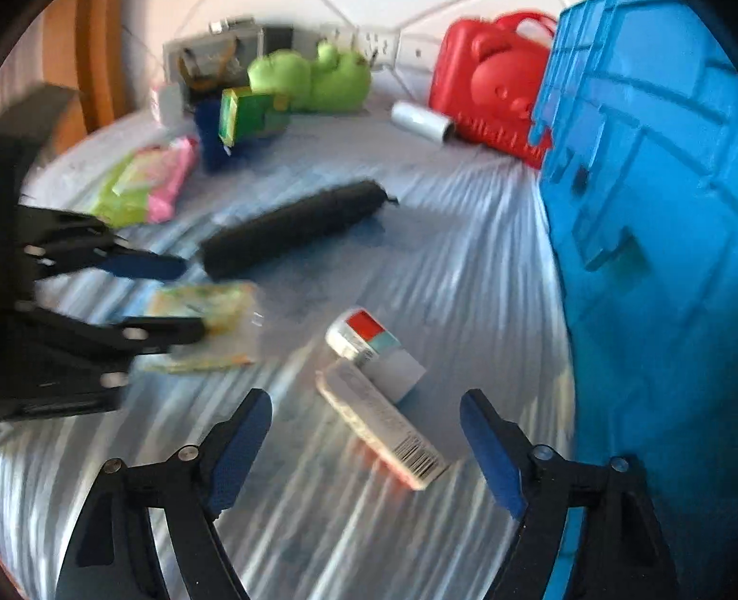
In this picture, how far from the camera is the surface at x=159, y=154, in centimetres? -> Approximately 25.5 centimetres
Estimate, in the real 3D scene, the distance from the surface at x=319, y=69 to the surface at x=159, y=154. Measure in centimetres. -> Approximately 26.6 centimetres
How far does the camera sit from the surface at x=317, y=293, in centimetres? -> Approximately 18.8 centimetres
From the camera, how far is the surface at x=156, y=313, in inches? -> Approximately 5.8 inches
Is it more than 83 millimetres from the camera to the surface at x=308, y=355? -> Yes
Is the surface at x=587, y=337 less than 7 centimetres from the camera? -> No
